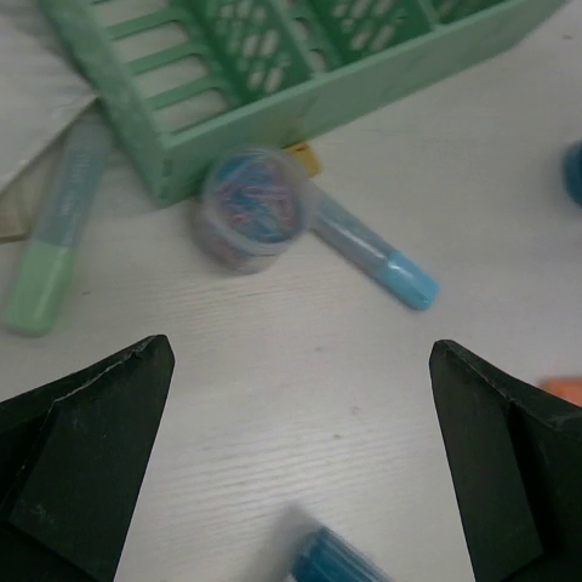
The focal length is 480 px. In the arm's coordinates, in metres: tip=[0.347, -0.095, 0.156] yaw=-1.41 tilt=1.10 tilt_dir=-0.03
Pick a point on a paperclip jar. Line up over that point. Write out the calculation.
Paperclip jar: at (255, 210)
Going straight down, the gripper lands at: (224, 364)
Offset right in the picture ~ 0.006 m
Offset up in the picture ~ 0.080 m
Picture right, in the arm's axes = (cos(yaw), sin(yaw)) = (cos(-1.41), sin(-1.41)) = (0.160, -0.987)
Picture up, in the arm's axes = (-sin(yaw), cos(yaw)) = (0.987, 0.160)
Move = offset right * picture right + offset up * picture up = 0.006 * (0.160, -0.987) + 0.080 * (0.987, 0.160) = (0.080, 0.007) m
Target = tip + move = (0.347, -0.095) + (0.080, 0.007) = (0.427, -0.088) m
Distance to move = sqrt(0.080**2 + 0.007**2) = 0.080 m
Lined up to begin with (within 0.02 m)? 0.080 >= 0.02, so no
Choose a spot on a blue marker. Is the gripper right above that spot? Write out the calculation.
Blue marker: at (375, 250)
Going straight down, the gripper lands at: (224, 364)
Offset right in the picture ~ 0.091 m
Offset up in the picture ~ 0.073 m
Picture right, in the arm's axes = (cos(yaw), sin(yaw)) = (cos(-1.41), sin(-1.41)) = (0.160, -0.987)
Picture up, in the arm's axes = (-sin(yaw), cos(yaw)) = (0.987, 0.160)
Move = offset right * picture right + offset up * picture up = 0.091 * (0.160, -0.987) + 0.073 * (0.987, 0.160) = (0.087, -0.078) m
Target = tip + move = (0.347, -0.095) + (0.087, -0.078) = (0.434, -0.173) m
Distance to move = sqrt(0.087**2 + (-0.078)**2) = 0.117 m
Lined up (within 0.02 m)? 0.117 >= 0.02, so no
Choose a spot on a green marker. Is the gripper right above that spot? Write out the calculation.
Green marker: at (53, 247)
Going straight down, the gripper lands at: (224, 364)
Offset right in the picture ~ -0.093 m
Offset up in the picture ~ 0.058 m
Picture right, in the arm's axes = (cos(yaw), sin(yaw)) = (cos(-1.41), sin(-1.41)) = (0.160, -0.987)
Picture up, in the arm's axes = (-sin(yaw), cos(yaw)) = (0.987, 0.160)
Move = offset right * picture right + offset up * picture up = -0.093 * (0.160, -0.987) + 0.058 * (0.987, 0.160) = (0.042, 0.101) m
Target = tip + move = (0.347, -0.095) + (0.042, 0.101) = (0.389, 0.006) m
Distance to move = sqrt(0.042**2 + 0.101**2) = 0.109 m
Lined up (within 0.02 m)? 0.109 >= 0.02, so no
